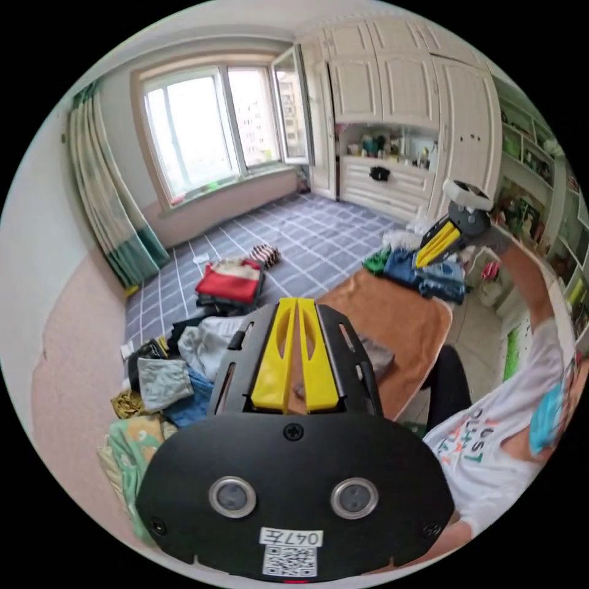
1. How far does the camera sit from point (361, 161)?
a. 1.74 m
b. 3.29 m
a. 1.74 m
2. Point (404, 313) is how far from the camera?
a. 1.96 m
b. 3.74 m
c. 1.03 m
c. 1.03 m
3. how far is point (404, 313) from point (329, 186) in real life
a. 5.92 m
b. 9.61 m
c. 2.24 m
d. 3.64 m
c. 2.24 m
